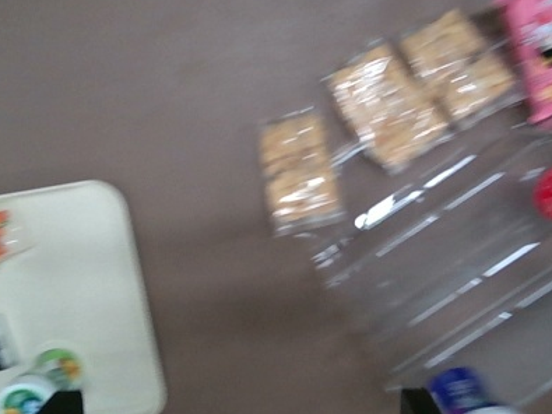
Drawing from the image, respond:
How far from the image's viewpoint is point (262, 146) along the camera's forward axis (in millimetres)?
520

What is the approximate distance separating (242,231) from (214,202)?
0.04 metres

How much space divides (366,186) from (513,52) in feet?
0.64

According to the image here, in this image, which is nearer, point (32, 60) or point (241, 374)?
point (32, 60)

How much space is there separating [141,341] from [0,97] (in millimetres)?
287

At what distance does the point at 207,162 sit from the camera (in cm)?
54.7

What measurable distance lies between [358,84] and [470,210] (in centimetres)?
17.8

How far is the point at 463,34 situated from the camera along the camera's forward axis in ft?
1.64

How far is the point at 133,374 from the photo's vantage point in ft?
1.90

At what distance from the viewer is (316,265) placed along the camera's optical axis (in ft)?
1.85

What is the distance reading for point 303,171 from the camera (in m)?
0.50

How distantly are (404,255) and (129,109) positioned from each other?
31.9cm

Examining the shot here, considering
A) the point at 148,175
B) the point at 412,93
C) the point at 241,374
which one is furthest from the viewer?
the point at 241,374

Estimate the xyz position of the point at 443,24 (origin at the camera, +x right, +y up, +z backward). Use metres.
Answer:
(0.158, 0.172, -0.506)

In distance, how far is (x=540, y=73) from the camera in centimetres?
47.4

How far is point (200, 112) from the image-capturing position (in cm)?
53.9

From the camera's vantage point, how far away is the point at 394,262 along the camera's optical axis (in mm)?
565

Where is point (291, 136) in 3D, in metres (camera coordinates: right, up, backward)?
(0.015, 0.067, -0.516)

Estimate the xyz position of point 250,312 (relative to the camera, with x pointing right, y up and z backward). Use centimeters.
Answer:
(-2.7, -11.2, -57.3)

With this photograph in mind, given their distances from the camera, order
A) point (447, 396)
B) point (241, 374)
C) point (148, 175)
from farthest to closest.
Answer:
point (241, 374), point (148, 175), point (447, 396)

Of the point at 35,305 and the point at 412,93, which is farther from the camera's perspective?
the point at 35,305

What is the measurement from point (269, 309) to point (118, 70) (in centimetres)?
28.8

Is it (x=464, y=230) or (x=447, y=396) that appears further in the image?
(x=464, y=230)
